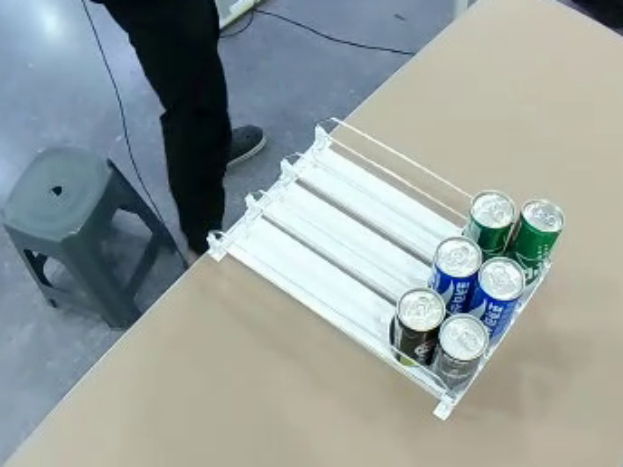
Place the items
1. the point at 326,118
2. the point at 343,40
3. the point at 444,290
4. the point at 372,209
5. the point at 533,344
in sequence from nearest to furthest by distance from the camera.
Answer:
the point at 444,290 < the point at 533,344 < the point at 372,209 < the point at 326,118 < the point at 343,40

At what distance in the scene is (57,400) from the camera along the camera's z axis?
1.70 meters

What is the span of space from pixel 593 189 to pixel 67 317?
150.8 centimetres

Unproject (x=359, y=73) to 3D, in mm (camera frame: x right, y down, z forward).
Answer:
(167, -576, 2283)

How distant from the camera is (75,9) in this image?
8.485 feet

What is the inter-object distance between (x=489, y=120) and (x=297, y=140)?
1226 millimetres

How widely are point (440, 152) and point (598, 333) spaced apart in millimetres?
342

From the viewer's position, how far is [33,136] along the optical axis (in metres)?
2.22

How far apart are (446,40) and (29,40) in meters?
2.10

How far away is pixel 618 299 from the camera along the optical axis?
0.80 metres

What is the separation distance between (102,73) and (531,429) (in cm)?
212.8

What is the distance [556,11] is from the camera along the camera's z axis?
109.2 centimetres

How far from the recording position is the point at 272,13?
246.3cm

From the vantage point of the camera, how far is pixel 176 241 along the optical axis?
1.91 m

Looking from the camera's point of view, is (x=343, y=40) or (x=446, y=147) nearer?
(x=446, y=147)

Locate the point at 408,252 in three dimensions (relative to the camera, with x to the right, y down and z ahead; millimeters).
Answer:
(127, 24, 851)

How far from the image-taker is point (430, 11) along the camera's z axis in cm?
242.5

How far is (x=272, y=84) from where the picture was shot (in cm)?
227.4

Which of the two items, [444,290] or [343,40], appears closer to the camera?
[444,290]

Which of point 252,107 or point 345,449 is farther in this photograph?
point 252,107

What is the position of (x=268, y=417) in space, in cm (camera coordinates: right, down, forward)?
(-5.2, 21.8, 75.2)

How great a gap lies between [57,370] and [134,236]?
0.46m

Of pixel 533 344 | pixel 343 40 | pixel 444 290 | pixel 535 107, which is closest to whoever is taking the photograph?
pixel 444 290
